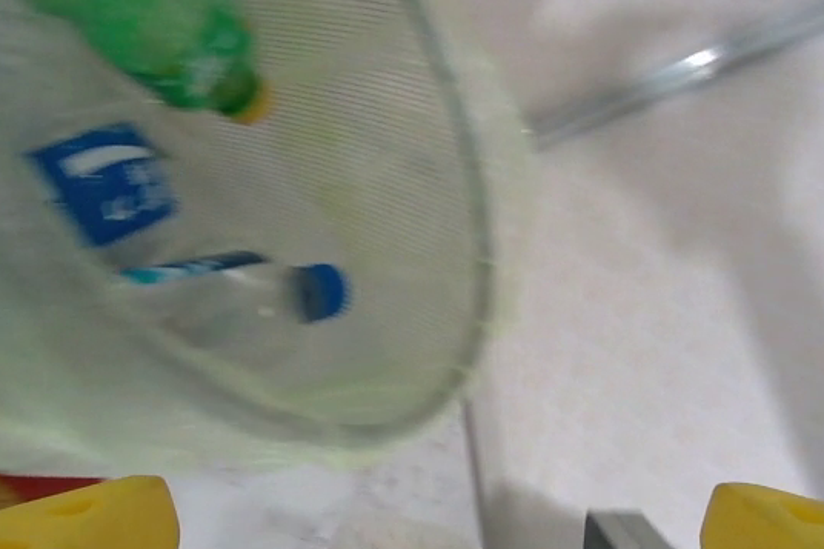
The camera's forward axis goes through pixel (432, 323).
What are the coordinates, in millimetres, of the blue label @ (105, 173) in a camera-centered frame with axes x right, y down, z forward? (-139, -64, 254)
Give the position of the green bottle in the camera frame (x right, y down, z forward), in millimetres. (-103, -117, 229)
